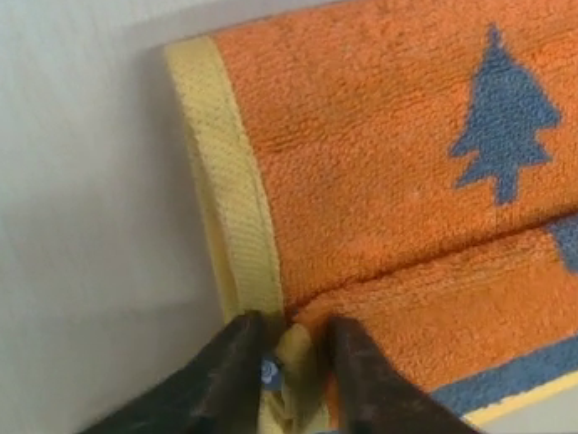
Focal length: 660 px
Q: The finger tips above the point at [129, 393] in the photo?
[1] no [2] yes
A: [2] yes
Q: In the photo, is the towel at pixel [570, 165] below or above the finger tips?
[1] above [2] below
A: [1] above
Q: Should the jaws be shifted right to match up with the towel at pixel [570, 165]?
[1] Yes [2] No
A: [1] Yes
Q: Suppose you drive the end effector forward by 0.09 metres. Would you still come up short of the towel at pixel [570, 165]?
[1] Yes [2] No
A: [2] No
